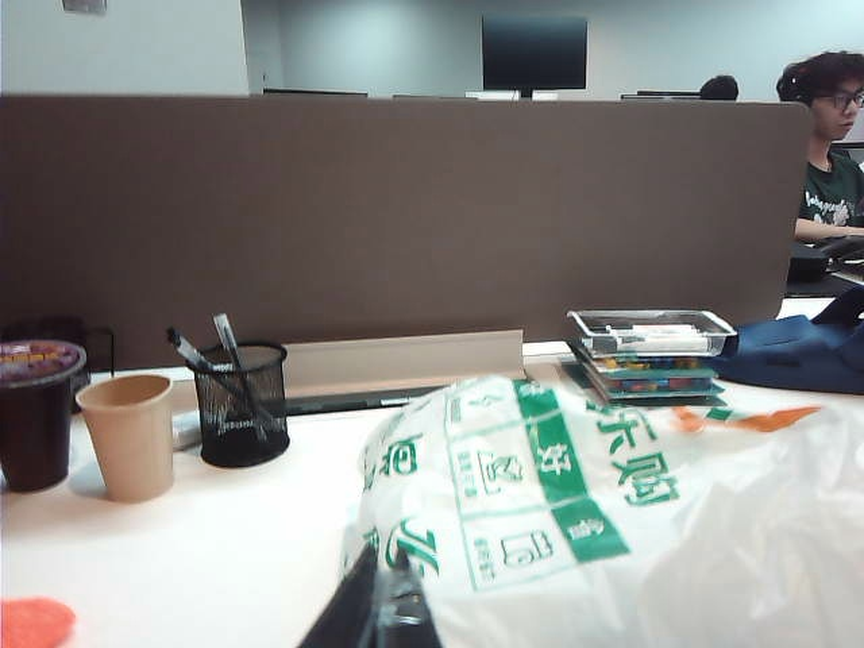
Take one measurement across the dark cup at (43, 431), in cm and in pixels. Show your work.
True size ≈ 12.9 cm
Edges: (43, 340), (43, 488)
Size in the image = 488 − 340 = 148 px
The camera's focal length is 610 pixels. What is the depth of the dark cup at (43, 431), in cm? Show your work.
Depth = focal length × true size / size in the image = 610 × 12.9 / 148 = 53.2 cm
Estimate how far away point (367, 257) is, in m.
0.771
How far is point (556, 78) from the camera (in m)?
3.628
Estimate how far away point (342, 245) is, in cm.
76.0
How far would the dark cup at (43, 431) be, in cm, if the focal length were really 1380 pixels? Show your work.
Depth = focal length × true size / size in the image = 1380 × 12.9 / 148 = 120.3 cm
